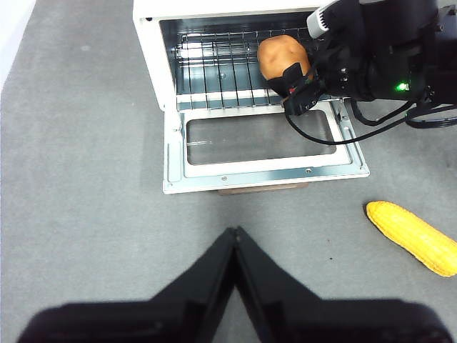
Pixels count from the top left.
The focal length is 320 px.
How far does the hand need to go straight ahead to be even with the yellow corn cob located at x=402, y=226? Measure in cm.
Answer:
Approx. 27.3 cm.
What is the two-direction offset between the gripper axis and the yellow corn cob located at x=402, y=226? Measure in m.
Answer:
0.221 m to the right, then 0.148 m down.
